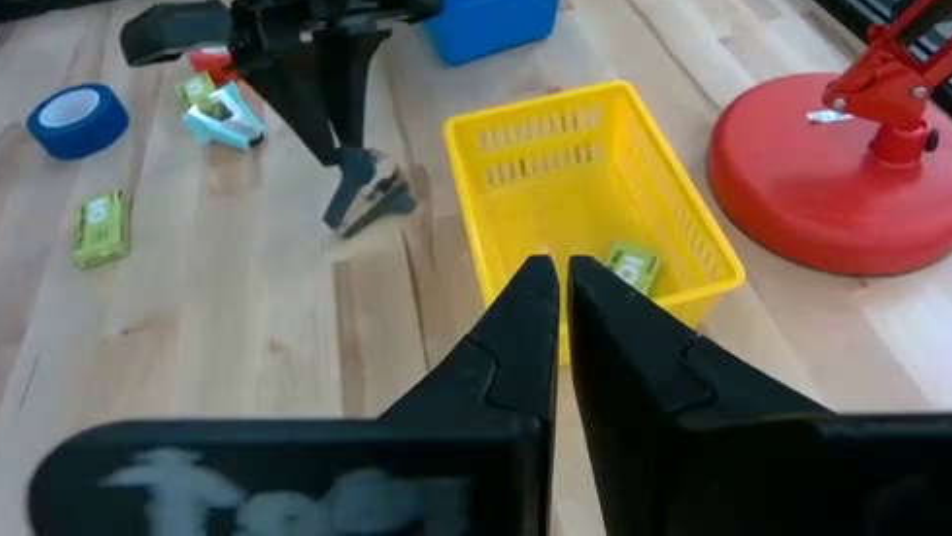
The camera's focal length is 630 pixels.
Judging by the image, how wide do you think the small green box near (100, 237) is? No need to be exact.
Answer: Approximately 3 centimetres
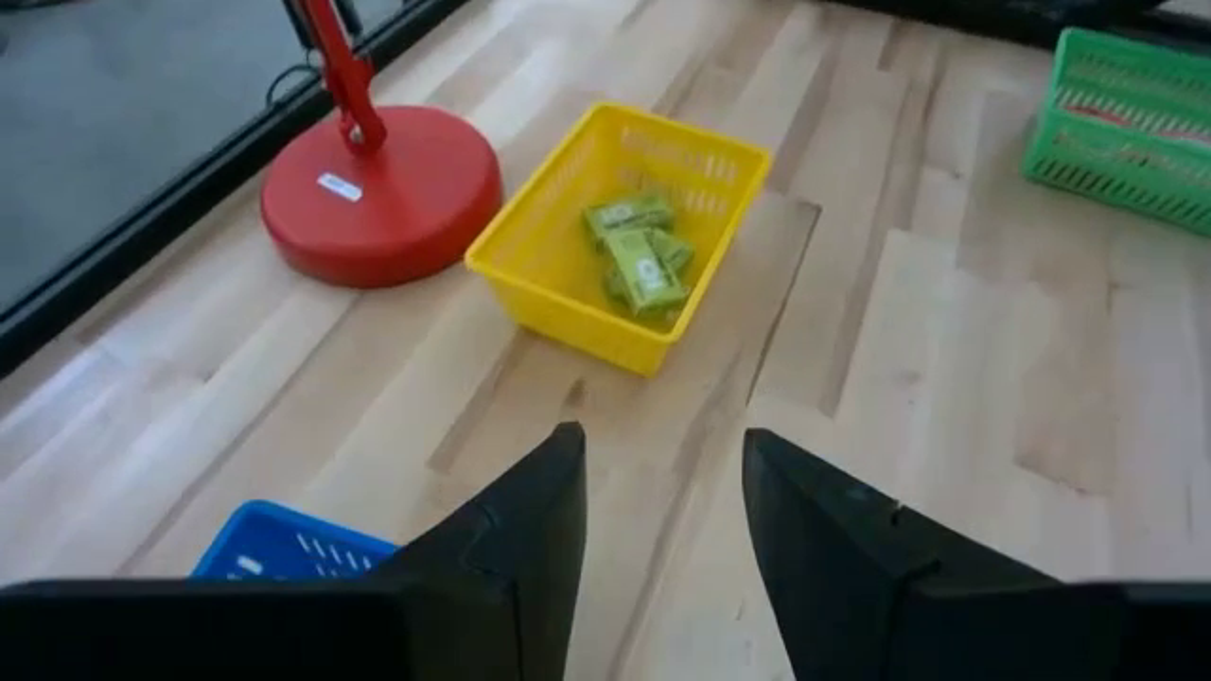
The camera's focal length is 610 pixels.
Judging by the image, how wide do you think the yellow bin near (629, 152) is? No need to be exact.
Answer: Approximately 13 centimetres
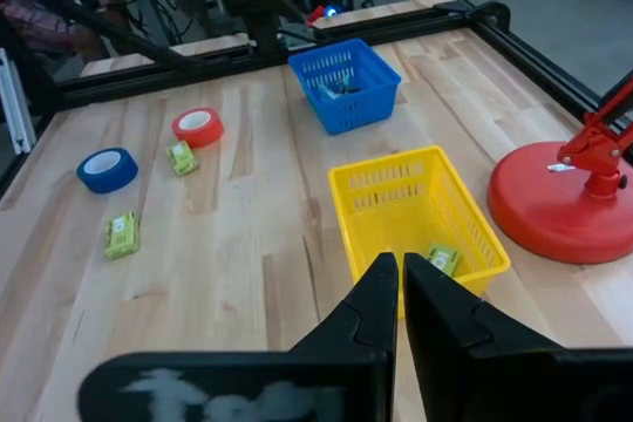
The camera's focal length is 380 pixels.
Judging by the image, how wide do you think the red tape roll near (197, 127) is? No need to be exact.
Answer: Approximately 6 centimetres
